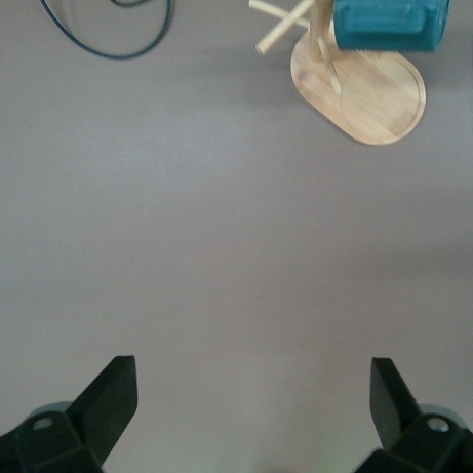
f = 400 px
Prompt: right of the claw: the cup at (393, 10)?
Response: Yes.

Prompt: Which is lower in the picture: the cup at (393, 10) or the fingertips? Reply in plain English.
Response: The fingertips are lower in the picture.

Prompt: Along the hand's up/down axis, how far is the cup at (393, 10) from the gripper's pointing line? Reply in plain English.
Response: Just 247 mm up.

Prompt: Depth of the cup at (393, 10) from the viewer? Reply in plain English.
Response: It's 364 mm away.

